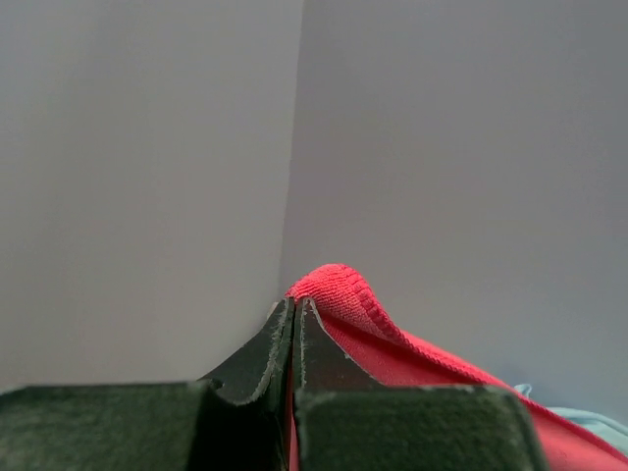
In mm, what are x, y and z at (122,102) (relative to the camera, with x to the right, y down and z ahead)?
(-195, -134, 373)

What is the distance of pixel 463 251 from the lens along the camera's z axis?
0.703 metres

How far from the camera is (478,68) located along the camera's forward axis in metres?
0.574

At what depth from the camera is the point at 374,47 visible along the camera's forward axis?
0.613m

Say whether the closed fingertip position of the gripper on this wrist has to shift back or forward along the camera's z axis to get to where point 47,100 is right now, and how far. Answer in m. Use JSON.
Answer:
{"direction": "forward", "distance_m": 0.159}

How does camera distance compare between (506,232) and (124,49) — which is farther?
(506,232)

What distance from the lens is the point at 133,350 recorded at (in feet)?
1.592

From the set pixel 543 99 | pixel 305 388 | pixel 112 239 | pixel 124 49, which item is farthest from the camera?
pixel 543 99

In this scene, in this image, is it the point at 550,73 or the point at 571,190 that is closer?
the point at 550,73

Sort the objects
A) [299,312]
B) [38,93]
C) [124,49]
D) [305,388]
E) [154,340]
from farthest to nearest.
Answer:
[154,340] → [124,49] → [38,93] → [299,312] → [305,388]

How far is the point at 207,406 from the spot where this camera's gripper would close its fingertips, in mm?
112

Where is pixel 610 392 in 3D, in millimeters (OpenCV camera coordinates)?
(555, 293, 722)

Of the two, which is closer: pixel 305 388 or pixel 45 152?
pixel 305 388

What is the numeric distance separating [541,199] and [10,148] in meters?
0.679

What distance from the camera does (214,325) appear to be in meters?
0.674

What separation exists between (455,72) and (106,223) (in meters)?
0.529

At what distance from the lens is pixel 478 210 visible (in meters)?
0.659

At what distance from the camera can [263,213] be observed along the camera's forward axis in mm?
722

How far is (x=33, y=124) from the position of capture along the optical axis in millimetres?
302

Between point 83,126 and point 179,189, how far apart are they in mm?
146

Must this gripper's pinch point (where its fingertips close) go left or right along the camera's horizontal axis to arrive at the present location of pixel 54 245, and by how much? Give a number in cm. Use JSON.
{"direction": "left", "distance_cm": 23.0}

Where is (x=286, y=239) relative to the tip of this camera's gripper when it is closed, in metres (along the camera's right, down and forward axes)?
(-0.068, -0.022, 0.703)

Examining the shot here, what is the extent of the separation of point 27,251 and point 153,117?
183mm

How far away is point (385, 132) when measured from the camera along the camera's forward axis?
0.662 meters

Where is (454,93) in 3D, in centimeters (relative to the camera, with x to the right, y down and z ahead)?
(21.1, -22.8, 59.8)

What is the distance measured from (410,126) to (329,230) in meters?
0.265

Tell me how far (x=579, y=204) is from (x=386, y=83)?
14.30 inches
